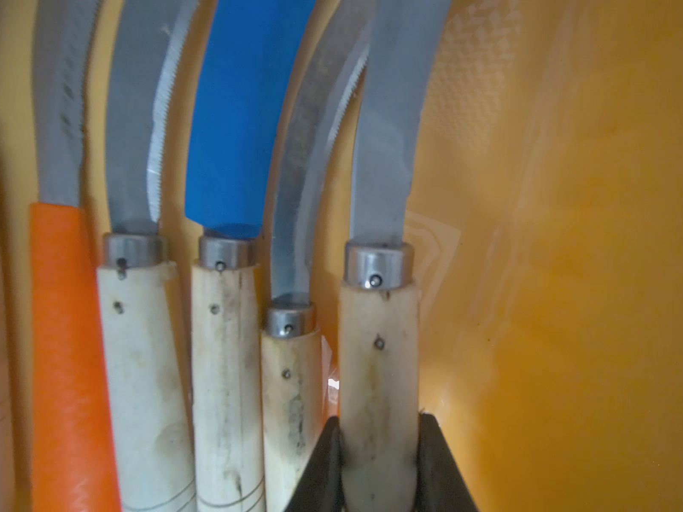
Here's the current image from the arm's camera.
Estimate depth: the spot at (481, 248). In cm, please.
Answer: around 10.2 centimeters
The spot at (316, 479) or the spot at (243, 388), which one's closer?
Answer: the spot at (316, 479)
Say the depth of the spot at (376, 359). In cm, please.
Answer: around 6.9 centimeters
